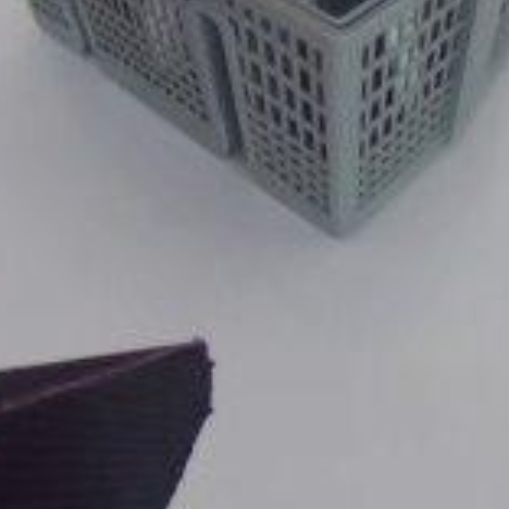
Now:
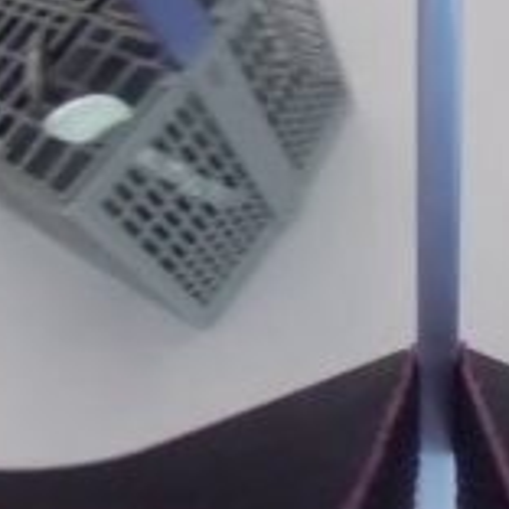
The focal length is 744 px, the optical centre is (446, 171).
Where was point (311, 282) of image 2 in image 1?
[473, 214]
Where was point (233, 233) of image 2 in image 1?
[413, 138]
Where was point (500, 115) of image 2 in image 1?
out of view
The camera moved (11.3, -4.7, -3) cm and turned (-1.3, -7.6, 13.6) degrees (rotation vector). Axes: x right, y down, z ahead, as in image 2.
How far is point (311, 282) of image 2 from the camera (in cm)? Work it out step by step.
Match in image 1: (473, 214)
Lens distortion: small
Without the rotation = (473, 214) rotated by (1.3, 7.6, -13.6) degrees = (579, 178)
Disparity in x = 579 − 311 = 268 px
Pixels from centre = 579 − 446 = 133 px
Depth = (focal length × move right − pixels from centre × move ahead) ÷ disparity = (744 × 11.3 − 133 × (-3)) ÷ 268 = (8407.2 − (-399)) ÷ 268 = 8806.2 ÷ 268 = 32.9 cm
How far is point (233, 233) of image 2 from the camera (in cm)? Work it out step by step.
Match in image 1: (413, 138)
Lens distortion: too large to triangulate
Depth by eye ≈ 31.0 cm
